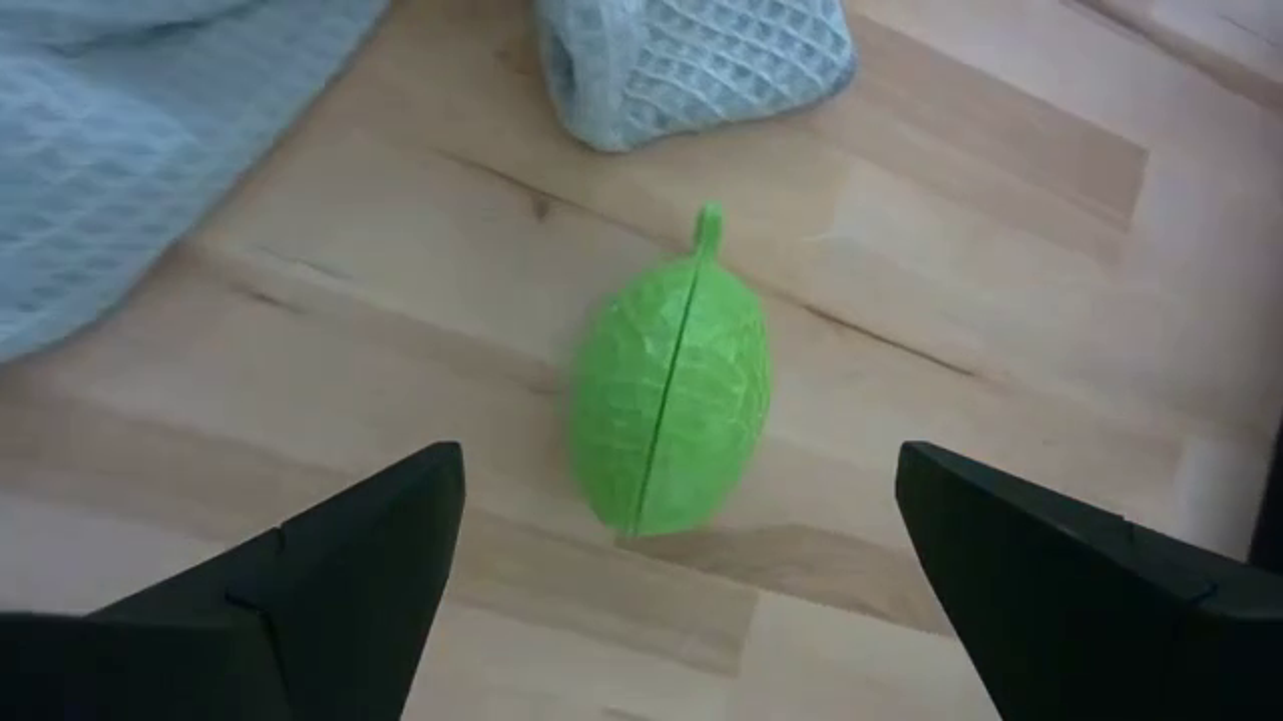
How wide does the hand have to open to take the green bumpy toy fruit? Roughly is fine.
It's about 5 centimetres across.
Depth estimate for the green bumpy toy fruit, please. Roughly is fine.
Close to 14 centimetres.
